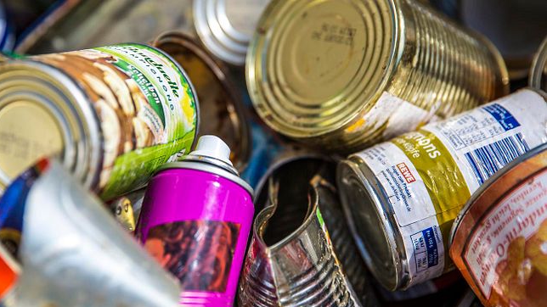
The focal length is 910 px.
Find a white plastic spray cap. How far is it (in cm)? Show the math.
Position in the image: (213, 148)
Opposite edges: (197, 142), (229, 155)
Size in the image = √((229 − 197)² + (155 − 142)²) = 35 px
Real size ≈ 1.9 cm
Distance from the camera = focal length × real size ÷ size in the image = 910 × 1.9 ÷ 35 = 49.4 cm
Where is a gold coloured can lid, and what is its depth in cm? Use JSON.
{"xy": [23, 128], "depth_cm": 45.0}
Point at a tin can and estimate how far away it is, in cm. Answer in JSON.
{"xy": [76, 118], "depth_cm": 43.4}
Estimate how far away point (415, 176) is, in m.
0.517
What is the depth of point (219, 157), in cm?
50.2
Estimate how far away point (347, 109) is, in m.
0.558
